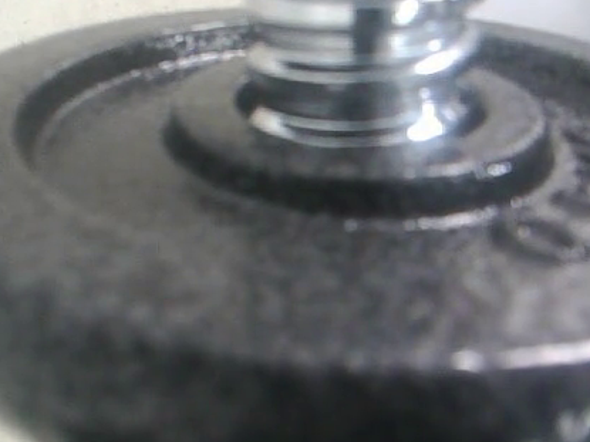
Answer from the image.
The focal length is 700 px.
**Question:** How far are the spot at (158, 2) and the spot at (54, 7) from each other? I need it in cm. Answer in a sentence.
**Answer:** The spot at (158, 2) and the spot at (54, 7) are 3.2 centimeters apart.

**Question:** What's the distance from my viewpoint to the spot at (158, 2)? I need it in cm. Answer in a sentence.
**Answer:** Looking through the camera, the spot at (158, 2) is about 21.9 centimeters away.

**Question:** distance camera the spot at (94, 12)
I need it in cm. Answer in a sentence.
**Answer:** The scene depth at the spot at (94, 12) is 22.0 centimeters.

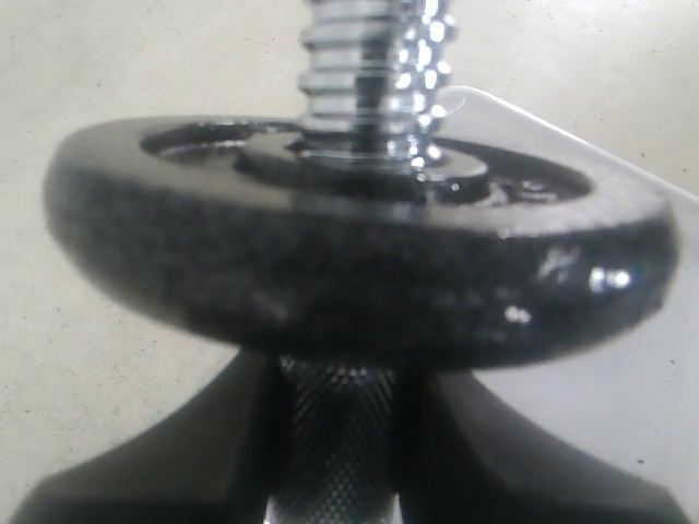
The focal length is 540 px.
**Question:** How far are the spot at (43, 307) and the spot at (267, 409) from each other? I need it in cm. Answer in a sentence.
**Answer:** The spot at (43, 307) and the spot at (267, 409) are 19.6 centimeters apart.

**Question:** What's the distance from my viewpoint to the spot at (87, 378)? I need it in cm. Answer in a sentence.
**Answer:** Looking through the camera, the spot at (87, 378) is about 22.9 centimeters away.

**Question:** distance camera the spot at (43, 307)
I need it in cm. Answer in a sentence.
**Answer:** The scene depth at the spot at (43, 307) is 24.1 centimeters.

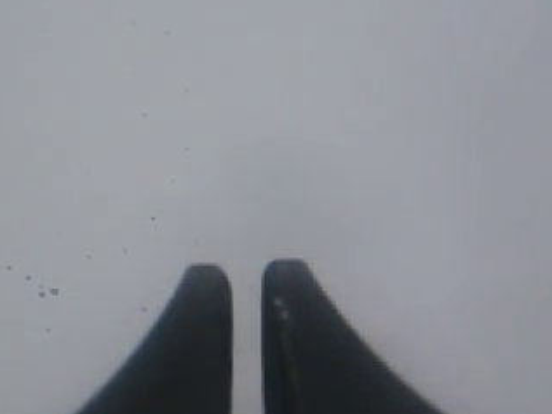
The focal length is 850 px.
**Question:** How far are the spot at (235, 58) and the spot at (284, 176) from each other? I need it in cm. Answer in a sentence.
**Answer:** The spot at (235, 58) and the spot at (284, 176) are 9.3 centimeters apart.

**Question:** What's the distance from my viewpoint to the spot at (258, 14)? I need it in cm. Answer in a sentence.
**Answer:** Looking through the camera, the spot at (258, 14) is about 58.9 centimeters away.

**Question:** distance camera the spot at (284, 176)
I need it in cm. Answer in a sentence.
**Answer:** The scene depth at the spot at (284, 176) is 61.7 centimeters.

